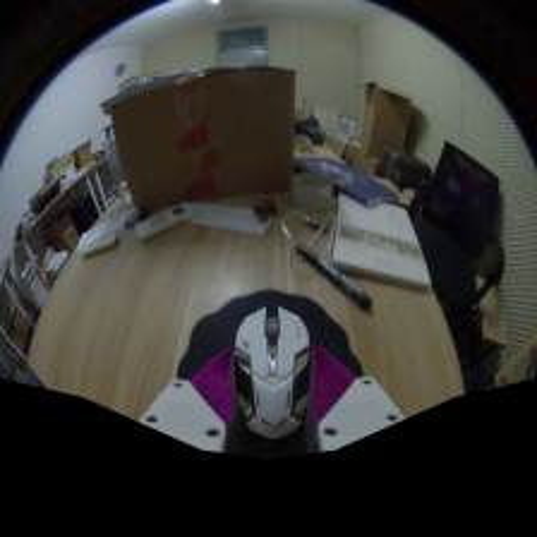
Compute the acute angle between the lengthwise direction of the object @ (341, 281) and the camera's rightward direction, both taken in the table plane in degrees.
53
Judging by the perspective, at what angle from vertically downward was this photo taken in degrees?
44
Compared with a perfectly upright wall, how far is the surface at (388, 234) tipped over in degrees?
89
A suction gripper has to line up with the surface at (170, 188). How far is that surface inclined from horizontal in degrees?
87
